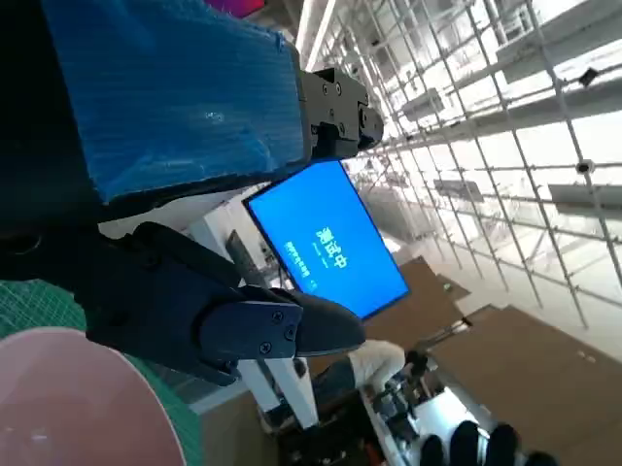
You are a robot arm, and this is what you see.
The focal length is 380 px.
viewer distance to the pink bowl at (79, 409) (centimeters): 27.4
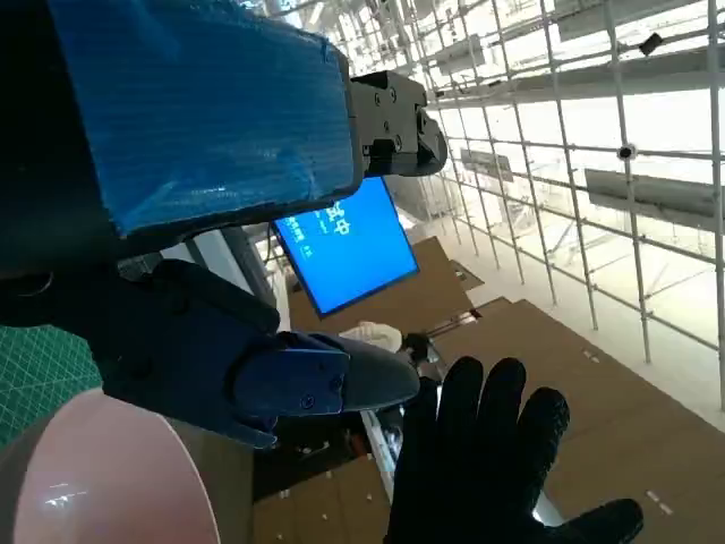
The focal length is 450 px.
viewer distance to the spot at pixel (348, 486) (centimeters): 247.7
